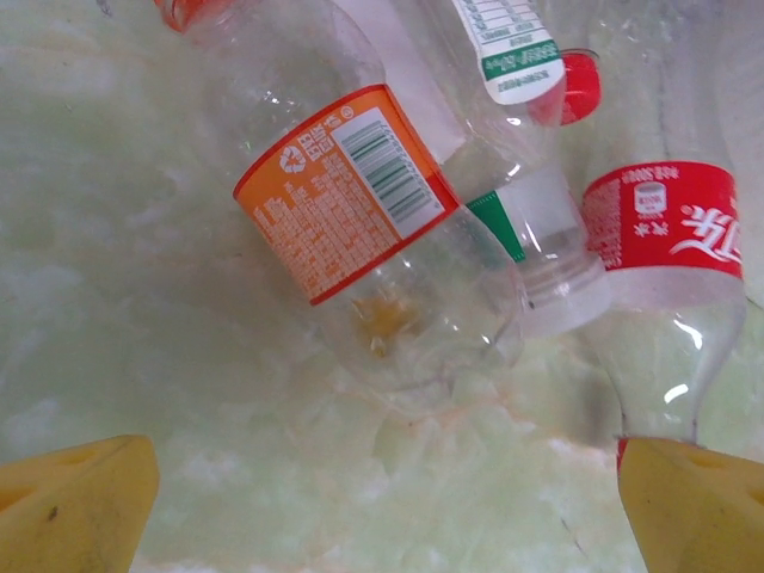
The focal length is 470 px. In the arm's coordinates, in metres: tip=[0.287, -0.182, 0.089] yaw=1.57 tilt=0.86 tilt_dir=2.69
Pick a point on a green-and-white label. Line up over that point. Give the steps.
Green-and-white label: pixel (521, 65)
Going straight down, the gripper lands at: (290, 419)
Error right in the image ≈ 0.055 m
Error up in the image ≈ 0.118 m
Image right, in the arm's axes = (cos(yaw), sin(yaw)) = (cos(1.57), sin(1.57)) = (0.001, 1.000)
Image up, in the arm's axes = (-sin(yaw), cos(yaw)) = (-1.000, 0.001)
Move = error right × image right + error up × image up = 0.055 × (0.001, 1.000) + 0.118 × (-1.000, 0.001) = (-0.118, 0.055) m
New position = tip + move = (0.287, -0.182) + (-0.118, 0.055) = (0.169, -0.127) m
Distance to move = √((-0.118)² + 0.055²) = 0.130 m
Lined up before moving (within 0.02 m)? 0.130 ≥ 0.02, so no
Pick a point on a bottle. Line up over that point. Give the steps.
Bottle: pixel (301, 125)
Going straight down, the gripper lands at: (290, 419)
Error right in the image ≈ -0.018 m, ignoring height (the point only appears right of the landing spot because of the viewpoint)
Error up in the image ≈ 0.073 m
Image right, in the arm's axes = (cos(yaw), sin(yaw)) = (cos(1.57), sin(1.57)) = (0.001, 1.000)
Image up, in the arm's axes = (-sin(yaw), cos(yaw)) = (-1.000, 0.001)
Move = error right × image right + error up × image up = -0.018 × (0.001, 1.000) + 0.073 × (-1.000, 0.001) = (-0.073, -0.018) m
New position = tip + move = (0.287, -0.182) + (-0.073, -0.018) = (0.214, -0.200) m
Distance to move = √((-0.073)² + (-0.018)²) = 0.075 m
Lined up before moving (within 0.02 m)? 0.075 ≥ 0.02, so no
